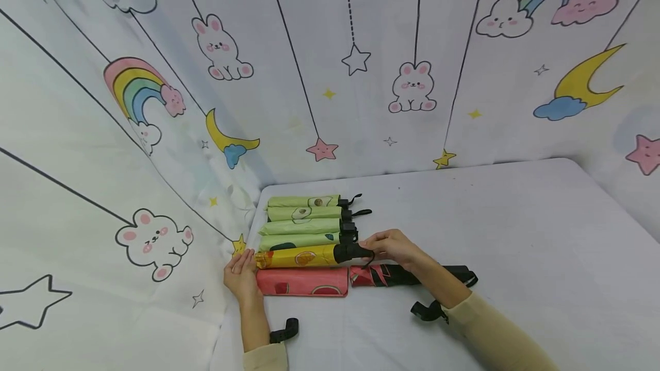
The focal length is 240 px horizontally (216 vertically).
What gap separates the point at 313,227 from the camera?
67.7 cm

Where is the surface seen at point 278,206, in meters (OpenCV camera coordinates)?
(-0.159, 0.073, 0.773)

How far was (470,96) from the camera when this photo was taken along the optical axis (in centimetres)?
60.0

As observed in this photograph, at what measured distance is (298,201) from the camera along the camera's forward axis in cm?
76.7

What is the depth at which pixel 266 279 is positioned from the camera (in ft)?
2.03

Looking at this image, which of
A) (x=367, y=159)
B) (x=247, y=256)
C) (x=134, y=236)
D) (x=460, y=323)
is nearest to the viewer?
(x=134, y=236)

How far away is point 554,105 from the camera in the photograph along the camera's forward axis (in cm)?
61.9

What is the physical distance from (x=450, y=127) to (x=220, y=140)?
659 millimetres

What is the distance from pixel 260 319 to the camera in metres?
0.51

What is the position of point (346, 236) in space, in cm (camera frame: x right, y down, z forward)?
(5.0, 15.5, 66.3)

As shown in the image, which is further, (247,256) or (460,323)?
(247,256)

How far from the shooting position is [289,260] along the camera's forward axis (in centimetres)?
59.5

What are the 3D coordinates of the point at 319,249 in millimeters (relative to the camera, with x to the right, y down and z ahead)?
(-20, 166, 569)

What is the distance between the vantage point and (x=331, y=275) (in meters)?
0.58

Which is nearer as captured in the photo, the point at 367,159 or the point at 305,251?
the point at 305,251

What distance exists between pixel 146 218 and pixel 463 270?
0.64 m

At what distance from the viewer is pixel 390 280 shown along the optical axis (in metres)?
0.58

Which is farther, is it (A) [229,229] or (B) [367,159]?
(B) [367,159]

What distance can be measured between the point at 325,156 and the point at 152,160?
0.47m

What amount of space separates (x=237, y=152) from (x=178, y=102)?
253 mm

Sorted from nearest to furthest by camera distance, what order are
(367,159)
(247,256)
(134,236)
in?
1. (134,236)
2. (247,256)
3. (367,159)

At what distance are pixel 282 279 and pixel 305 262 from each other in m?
0.08

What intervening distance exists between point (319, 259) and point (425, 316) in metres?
0.25
